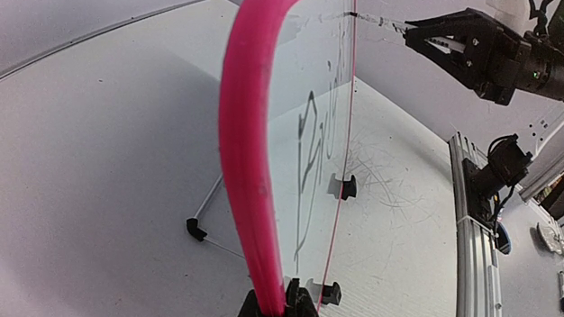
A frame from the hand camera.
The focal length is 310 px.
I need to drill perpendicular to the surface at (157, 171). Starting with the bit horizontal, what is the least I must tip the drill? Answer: 90°
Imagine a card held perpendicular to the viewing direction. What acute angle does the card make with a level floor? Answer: 48°
